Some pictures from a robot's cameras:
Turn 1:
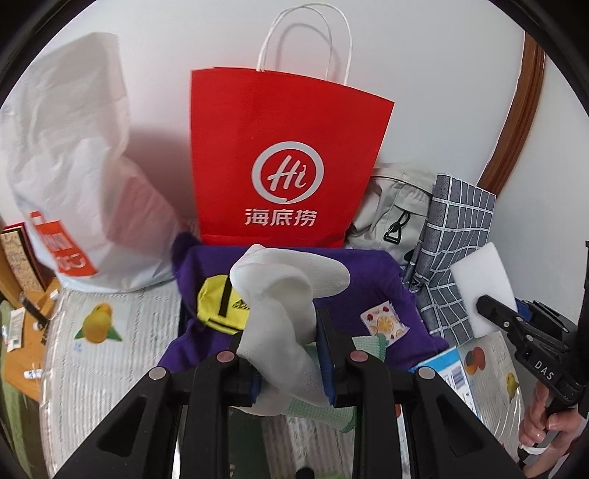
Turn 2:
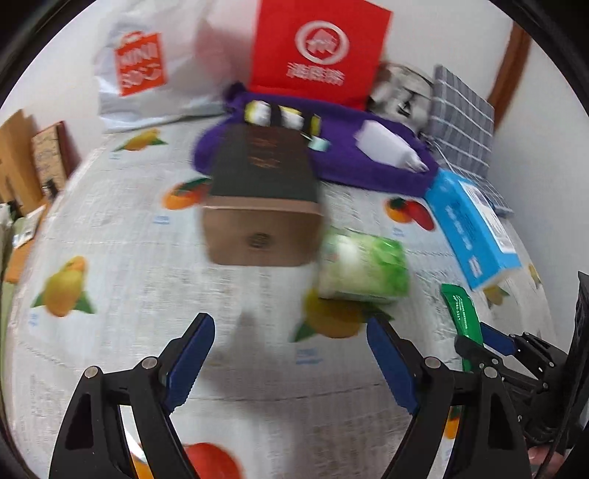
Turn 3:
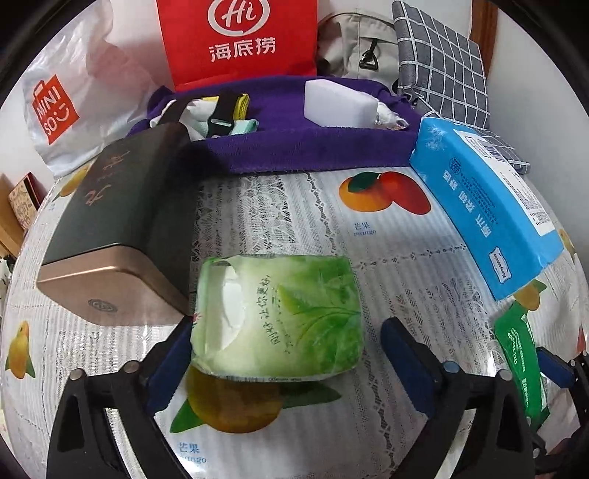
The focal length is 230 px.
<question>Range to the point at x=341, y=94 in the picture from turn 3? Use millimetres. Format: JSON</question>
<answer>{"answer_mm": 172}</answer>
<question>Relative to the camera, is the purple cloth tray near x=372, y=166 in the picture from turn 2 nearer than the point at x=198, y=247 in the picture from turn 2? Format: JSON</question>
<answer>{"answer": false}</answer>
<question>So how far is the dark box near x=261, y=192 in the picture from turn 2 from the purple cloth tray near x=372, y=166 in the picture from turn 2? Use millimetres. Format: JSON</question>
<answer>{"answer_mm": 166}</answer>
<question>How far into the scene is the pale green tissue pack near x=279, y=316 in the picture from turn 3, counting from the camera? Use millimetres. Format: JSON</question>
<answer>{"answer_mm": 95}</answer>
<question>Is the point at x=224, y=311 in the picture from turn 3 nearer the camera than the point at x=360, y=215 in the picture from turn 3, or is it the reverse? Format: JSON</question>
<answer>{"answer": "point at x=224, y=311 in the picture from turn 3"}</answer>
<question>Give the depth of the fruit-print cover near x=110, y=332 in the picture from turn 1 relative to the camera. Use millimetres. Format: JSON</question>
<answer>{"answer_mm": 223}</answer>
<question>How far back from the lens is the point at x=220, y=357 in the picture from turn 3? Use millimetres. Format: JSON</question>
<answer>{"answer_mm": 85}</answer>
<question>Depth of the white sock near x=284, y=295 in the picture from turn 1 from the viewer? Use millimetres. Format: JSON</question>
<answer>{"answer_mm": 99}</answer>
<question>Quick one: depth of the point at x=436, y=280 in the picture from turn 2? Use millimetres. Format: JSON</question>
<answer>{"answer_mm": 205}</answer>
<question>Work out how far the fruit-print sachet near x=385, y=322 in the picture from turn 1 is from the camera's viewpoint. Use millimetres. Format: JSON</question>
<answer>{"answer_mm": 309}</answer>
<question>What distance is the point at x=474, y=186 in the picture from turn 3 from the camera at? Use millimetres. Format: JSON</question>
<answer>{"answer_mm": 118}</answer>
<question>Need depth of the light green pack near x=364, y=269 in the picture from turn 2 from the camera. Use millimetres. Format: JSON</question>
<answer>{"answer_mm": 168}</answer>
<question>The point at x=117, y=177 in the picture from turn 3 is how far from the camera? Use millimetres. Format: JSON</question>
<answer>{"answer_mm": 89}</answer>
